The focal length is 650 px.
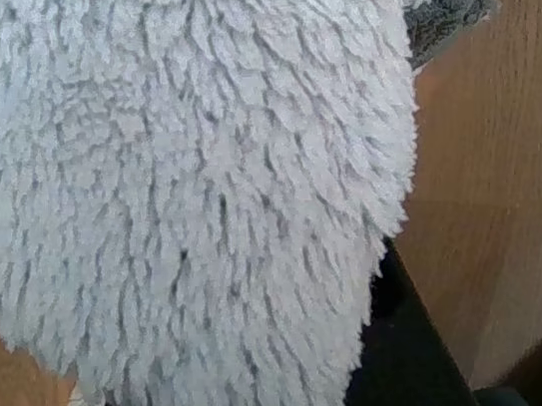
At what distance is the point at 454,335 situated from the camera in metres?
0.586

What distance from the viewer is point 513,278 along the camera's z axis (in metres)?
0.564

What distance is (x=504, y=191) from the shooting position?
525 millimetres

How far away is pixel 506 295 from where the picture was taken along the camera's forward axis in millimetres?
571

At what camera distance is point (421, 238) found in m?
0.540

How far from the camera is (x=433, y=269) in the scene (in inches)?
21.84

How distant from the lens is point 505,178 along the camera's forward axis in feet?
1.707

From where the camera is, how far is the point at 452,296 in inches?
22.33
